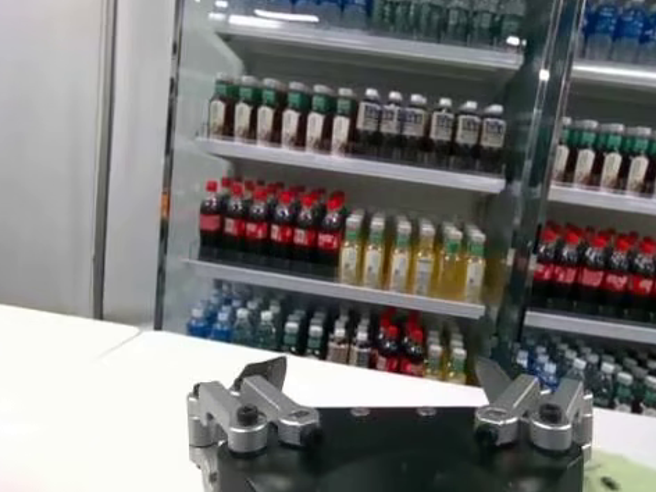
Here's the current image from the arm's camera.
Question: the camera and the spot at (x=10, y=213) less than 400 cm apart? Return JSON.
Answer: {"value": true}

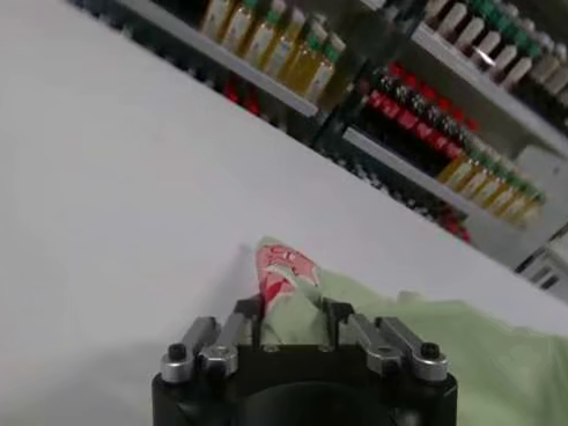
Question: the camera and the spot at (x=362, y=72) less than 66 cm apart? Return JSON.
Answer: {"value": false}

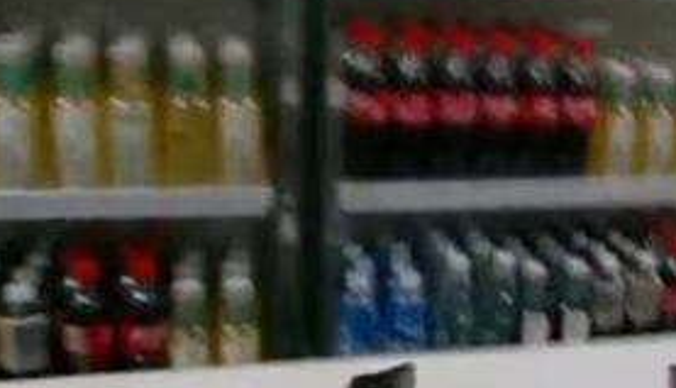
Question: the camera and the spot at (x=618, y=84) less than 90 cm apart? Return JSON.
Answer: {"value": false}

